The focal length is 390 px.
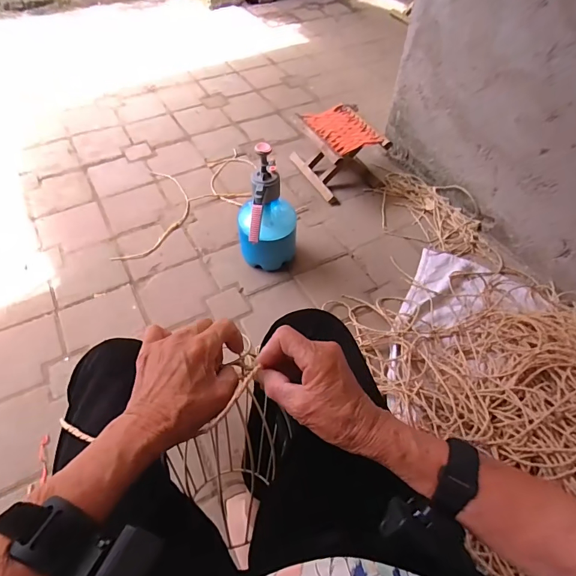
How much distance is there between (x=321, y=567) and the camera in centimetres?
27.1

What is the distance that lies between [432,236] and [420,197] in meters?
0.182

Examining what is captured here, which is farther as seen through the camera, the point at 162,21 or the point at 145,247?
the point at 162,21

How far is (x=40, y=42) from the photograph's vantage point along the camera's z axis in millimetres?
2121

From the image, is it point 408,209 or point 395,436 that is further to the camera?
point 408,209

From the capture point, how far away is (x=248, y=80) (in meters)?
1.899

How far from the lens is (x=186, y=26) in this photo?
2.268m

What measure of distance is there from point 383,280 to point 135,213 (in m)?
0.823

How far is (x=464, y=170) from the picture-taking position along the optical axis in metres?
1.281

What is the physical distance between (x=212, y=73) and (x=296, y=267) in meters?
1.348

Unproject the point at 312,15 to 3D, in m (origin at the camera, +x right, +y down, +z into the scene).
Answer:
(0.152, -1.664, 2.401)

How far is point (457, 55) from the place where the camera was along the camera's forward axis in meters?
1.123

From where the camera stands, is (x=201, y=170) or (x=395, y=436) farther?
(x=201, y=170)

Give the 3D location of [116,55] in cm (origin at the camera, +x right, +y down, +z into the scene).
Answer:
(-89.1, -120.5, 203.9)

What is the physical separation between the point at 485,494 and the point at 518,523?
0.088 feet

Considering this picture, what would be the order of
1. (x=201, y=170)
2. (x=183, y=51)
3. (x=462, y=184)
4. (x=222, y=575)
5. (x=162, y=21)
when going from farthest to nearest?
(x=162, y=21) → (x=183, y=51) → (x=201, y=170) → (x=462, y=184) → (x=222, y=575)

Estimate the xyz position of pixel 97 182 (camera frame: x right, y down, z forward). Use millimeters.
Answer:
(-675, -375, 1395)

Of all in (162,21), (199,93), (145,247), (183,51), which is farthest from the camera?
(162,21)

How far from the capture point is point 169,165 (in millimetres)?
1463

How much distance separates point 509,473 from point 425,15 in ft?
4.200

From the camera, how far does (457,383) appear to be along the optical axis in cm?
92.7

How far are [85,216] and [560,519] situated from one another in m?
1.373

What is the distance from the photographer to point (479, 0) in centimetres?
100.3
